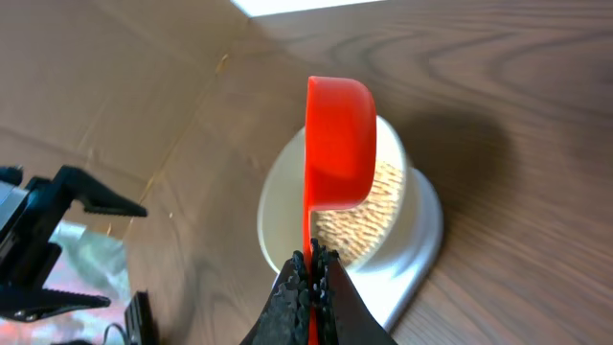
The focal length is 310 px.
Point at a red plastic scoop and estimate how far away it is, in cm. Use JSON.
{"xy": [341, 114], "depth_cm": 10.6}
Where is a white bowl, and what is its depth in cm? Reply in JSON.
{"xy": [280, 210], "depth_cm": 34.5}
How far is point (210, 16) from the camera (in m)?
0.90
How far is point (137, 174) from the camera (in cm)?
95.2
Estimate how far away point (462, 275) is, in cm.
26.8
